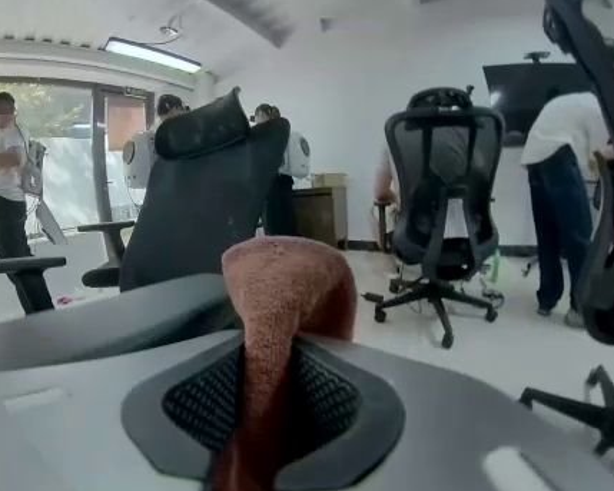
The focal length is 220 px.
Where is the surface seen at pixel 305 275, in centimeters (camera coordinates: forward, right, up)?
(10.7, -0.1, -1.5)

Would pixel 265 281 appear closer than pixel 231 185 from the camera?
Yes

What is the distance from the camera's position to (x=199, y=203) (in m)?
0.484

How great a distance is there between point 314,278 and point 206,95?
12.914 feet

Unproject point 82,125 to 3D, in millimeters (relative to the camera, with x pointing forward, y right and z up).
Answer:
(1688, -2977, 1580)

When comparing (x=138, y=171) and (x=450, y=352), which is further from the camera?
(x=138, y=171)

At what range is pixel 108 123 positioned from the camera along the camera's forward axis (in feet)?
6.568

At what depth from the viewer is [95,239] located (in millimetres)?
1599

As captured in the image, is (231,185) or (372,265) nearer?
(231,185)

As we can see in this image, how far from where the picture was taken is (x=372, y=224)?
1.507m

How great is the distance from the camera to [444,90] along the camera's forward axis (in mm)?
682

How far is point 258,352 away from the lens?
90 mm

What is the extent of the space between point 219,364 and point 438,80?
8.689 ft

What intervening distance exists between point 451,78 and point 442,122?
1.644m

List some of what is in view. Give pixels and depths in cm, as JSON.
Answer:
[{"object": "red-brown cloth", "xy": [276, 287], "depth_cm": 10.1}]

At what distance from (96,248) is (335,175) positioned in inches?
103.98

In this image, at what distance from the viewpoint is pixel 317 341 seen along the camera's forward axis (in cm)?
9.6

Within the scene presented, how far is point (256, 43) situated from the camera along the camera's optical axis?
2144 millimetres
